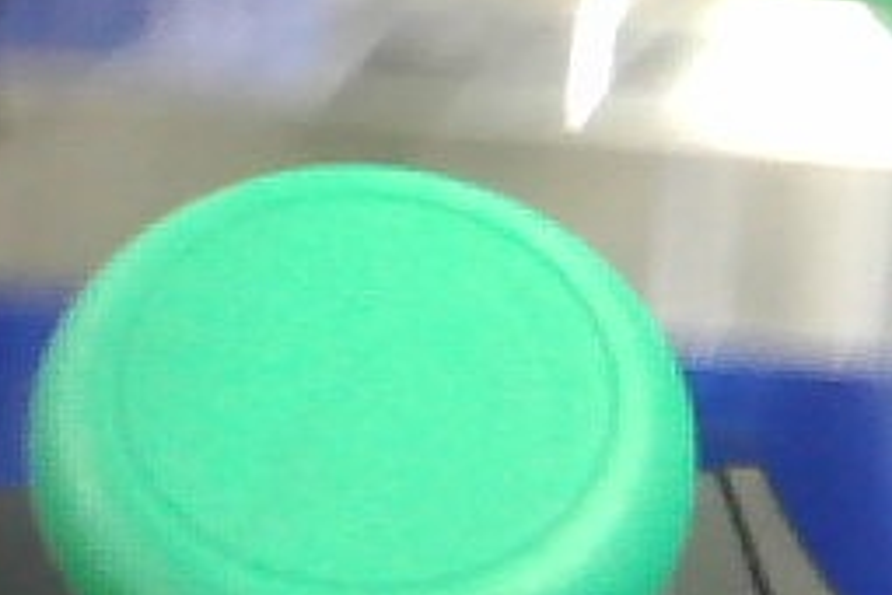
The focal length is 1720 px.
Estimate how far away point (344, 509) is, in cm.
8.6
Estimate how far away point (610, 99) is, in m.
0.32
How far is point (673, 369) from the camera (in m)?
0.09
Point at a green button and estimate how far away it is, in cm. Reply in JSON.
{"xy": [365, 428], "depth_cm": 8.9}
